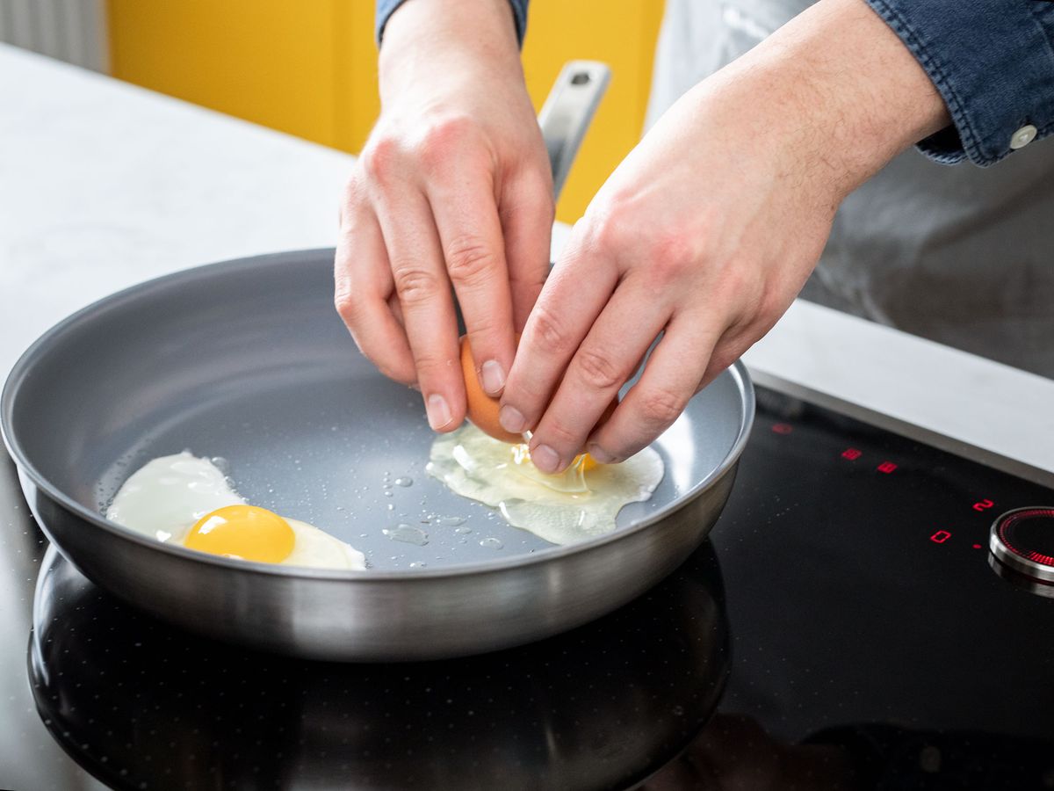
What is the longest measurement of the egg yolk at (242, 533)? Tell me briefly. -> Somewhere around 39 mm.
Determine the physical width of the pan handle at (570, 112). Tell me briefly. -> I'd put it at 23 mm.
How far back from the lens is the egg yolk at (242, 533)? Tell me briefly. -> 665 mm or so.
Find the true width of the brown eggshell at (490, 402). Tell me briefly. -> Close to 39 mm.
